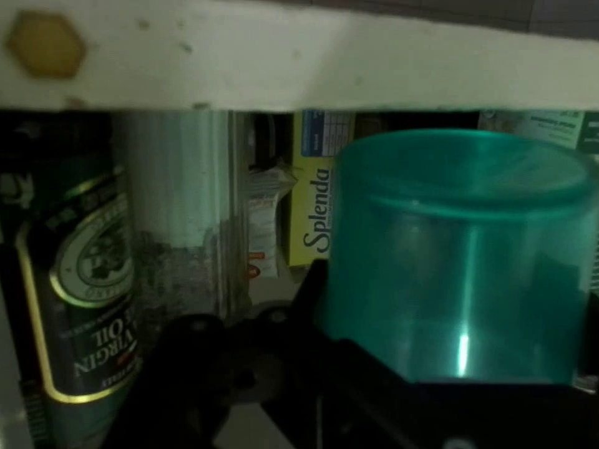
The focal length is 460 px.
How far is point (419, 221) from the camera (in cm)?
11.2
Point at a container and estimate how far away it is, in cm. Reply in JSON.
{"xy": [467, 211], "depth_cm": 10.9}
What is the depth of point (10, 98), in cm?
7.9
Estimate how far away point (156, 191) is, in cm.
18.7
